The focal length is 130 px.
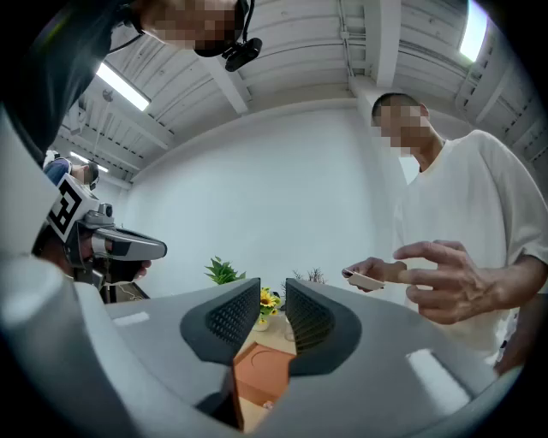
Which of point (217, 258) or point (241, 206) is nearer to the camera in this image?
point (217, 258)

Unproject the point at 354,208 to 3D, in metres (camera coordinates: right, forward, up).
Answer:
(0.640, 0.948, 0.077)

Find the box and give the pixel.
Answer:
(261, 372)

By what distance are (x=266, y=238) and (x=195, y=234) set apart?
0.818 metres

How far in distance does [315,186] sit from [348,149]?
556mm

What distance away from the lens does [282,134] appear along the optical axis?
1.306m

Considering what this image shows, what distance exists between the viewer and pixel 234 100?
1.335 meters

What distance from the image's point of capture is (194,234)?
127.9 cm

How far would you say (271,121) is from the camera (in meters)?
1.390

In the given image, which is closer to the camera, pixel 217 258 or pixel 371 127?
pixel 217 258

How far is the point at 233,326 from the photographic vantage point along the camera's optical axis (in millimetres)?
63

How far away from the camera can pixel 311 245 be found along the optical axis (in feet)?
3.197

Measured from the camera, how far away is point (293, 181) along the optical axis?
1145 mm

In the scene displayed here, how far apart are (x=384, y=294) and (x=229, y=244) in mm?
1336

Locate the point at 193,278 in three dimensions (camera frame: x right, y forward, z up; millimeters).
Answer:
(-862, 1177, -649)

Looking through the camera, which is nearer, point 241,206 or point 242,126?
point 241,206

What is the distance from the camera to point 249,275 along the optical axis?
103.8 centimetres

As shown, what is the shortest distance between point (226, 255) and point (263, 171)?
0.882m
